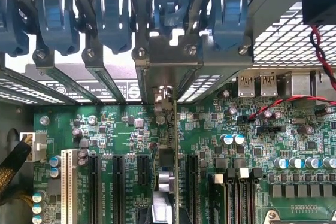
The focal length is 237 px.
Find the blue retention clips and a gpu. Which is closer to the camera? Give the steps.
Blue retention clips: pixel (115, 19), depth ≈ 7.9 cm
Gpu: pixel (164, 159), depth ≈ 14.3 cm
Comparison: 7.9 < 14.3
Answer: blue retention clips
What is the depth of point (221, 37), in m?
0.084
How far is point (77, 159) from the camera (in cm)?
19.6
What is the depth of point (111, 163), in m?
0.203
